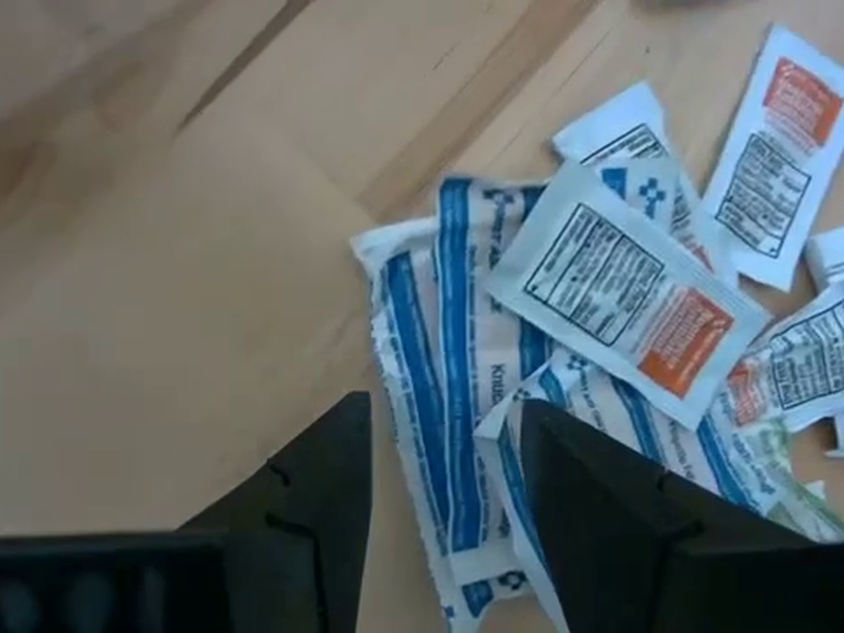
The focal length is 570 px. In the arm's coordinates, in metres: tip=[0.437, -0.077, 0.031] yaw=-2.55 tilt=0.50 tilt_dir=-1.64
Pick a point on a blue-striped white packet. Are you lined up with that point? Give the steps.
Blue-striped white packet: at (433, 380)
Spot straight below the gripper: (438, 415)
Offset right in the image ≈ -0.001 m
Offset up in the image ≈ 0.007 m
Image right, in the arm's axes = (cos(yaw), sin(yaw)) = (cos(-2.55), sin(-2.55)) = (-0.830, -0.558)
Image up, in the arm's axes = (-sin(yaw), cos(yaw)) = (0.558, -0.830)
Move = offset right × image right + offset up × image up = -0.001 × (-0.830, -0.558) + 0.007 × (0.558, -0.830) = (0.005, -0.005) m
Target = tip + move = (0.437, -0.077) + (0.005, -0.005) = (0.442, -0.082) m
Length of the move = √(0.005² + (-0.005)²) = 0.007 m
Lined up (within 0.02 m)? 0.007 < 0.02, so yes
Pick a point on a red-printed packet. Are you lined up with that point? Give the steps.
Red-printed packet: at (619, 289)
Spot straight below the gripper: (438, 415)
Offset right in the image ≈ 0.041 m
Offset up in the image ≈ 0.027 m
Image right, in the arm's axes = (cos(yaw), sin(yaw)) = (cos(-2.55), sin(-2.55)) = (-0.830, -0.558)
Image up, in the arm's axes = (-sin(yaw), cos(yaw)) = (0.558, -0.830)
Move = offset right × image right + offset up × image up = 0.041 × (-0.830, -0.558) + 0.027 × (0.558, -0.830) = (-0.019, -0.045) m
Target = tip + move = (0.437, -0.077) + (-0.019, -0.045) = (0.418, -0.122) m
Length of the move = √((-0.019)² + (-0.045)²) = 0.049 m
Lined up (within 0.02 m)? 0.049 ≥ 0.02, so no
